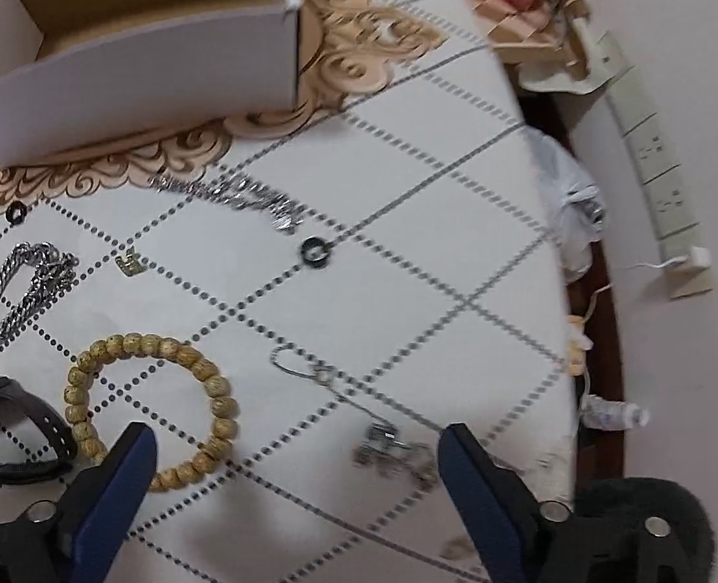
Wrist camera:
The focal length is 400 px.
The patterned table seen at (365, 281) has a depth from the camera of 0.18 m.
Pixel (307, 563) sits 0.15 m from the camera.
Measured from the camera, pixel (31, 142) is 0.15 m away.
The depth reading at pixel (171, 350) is 0.15 m.
